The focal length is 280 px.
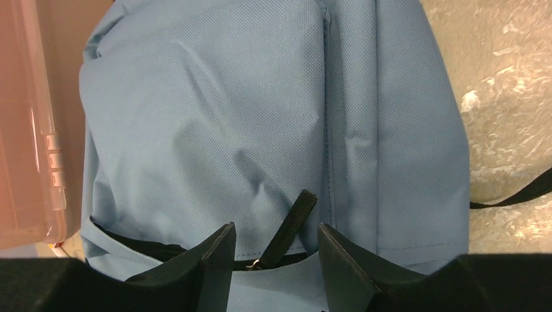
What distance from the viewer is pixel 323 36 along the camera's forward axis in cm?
16.4

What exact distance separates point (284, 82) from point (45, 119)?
291 mm

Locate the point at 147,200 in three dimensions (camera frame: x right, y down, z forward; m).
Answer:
(-0.097, 0.030, 0.204)

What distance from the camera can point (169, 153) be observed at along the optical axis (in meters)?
0.183

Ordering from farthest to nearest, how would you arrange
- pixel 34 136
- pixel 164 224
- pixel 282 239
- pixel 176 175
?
pixel 34 136
pixel 164 224
pixel 176 175
pixel 282 239

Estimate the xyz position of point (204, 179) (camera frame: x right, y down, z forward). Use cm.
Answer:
(-4.8, 1.2, 17.8)

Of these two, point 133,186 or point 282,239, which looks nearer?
point 282,239

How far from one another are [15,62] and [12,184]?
0.408 feet

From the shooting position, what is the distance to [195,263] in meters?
0.085

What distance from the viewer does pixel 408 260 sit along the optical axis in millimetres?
182

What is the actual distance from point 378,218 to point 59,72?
1.187 ft

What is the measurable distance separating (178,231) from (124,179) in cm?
6.0

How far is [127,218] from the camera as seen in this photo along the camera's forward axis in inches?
8.75

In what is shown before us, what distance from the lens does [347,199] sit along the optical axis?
6.99 inches

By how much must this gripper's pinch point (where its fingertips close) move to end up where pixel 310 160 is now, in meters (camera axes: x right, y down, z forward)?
(0.019, -0.036, 0.017)

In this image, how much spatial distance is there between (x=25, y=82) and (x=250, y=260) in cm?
30.8

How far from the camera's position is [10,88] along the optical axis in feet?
0.922

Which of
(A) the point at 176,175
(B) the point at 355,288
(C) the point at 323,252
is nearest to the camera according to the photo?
(B) the point at 355,288

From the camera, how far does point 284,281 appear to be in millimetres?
168

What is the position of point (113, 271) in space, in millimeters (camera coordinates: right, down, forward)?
(-146, 98, 243)

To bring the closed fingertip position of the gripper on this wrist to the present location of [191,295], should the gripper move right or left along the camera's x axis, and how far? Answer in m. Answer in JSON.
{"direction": "left", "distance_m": 0.020}

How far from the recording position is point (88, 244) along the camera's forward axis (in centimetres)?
24.8

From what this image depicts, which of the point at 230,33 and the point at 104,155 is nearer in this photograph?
the point at 230,33

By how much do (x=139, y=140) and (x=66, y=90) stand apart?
0.197 metres

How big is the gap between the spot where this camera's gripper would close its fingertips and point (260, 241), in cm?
2.9

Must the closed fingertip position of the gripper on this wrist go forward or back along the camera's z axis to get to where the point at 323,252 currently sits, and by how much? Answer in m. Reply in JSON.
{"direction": "back", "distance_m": 0.023}
